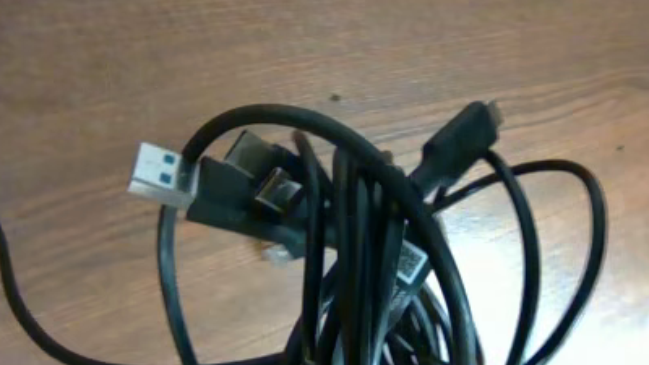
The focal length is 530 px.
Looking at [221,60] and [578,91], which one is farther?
[578,91]

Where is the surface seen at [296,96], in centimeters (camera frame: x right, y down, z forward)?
(-1.5, -4.7, 29.9)

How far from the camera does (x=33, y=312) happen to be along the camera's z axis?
0.789 feet

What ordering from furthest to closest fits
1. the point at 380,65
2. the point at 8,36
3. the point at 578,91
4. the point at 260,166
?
the point at 578,91, the point at 380,65, the point at 8,36, the point at 260,166

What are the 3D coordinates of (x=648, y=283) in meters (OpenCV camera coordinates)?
(0.308, 0.095, 0.470)

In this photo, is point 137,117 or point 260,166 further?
point 137,117

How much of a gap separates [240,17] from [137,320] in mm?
162

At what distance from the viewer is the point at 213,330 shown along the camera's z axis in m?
0.278

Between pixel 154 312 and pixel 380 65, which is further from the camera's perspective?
pixel 380 65

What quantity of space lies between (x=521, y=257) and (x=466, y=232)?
0.056m

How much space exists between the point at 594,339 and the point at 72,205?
0.416m

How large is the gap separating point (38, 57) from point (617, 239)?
0.444 metres

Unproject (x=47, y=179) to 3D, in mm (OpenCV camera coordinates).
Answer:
(-122, -1, 244)

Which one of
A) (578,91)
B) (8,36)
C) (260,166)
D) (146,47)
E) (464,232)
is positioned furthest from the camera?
(578,91)

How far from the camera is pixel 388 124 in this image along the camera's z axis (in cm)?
32.7

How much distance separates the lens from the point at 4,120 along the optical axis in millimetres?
236

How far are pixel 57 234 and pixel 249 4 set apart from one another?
0.484 ft

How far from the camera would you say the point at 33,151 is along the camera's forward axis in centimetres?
24.1

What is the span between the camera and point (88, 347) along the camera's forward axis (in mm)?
251

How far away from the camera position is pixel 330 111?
1.011 feet

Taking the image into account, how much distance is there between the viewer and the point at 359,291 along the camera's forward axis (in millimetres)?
91

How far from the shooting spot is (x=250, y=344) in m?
0.288

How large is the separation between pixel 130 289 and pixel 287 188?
0.156 m
